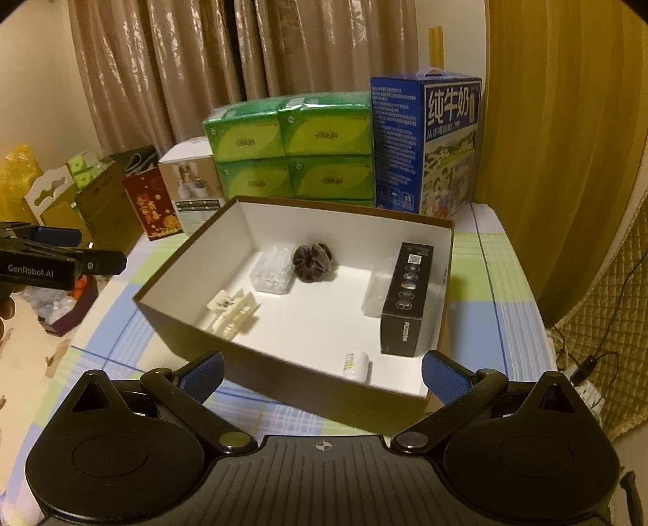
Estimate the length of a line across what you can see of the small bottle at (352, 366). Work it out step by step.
True span ≈ 3.0 cm
Edges: (343, 365), (370, 369)
Span in pixels = sqrt((370 - 343)^2 + (369 - 365)^2) = 27 px
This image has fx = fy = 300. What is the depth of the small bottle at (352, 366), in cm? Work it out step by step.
Depth = focal length * true span / span in pixels = 300 * 3.0 / 27 = 33.3 cm
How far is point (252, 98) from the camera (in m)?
1.128
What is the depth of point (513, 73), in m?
0.371
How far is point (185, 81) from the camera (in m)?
1.094
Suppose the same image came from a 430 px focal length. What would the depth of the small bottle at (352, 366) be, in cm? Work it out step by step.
Depth = focal length * true span / span in pixels = 430 * 3.0 / 27 = 47.8 cm
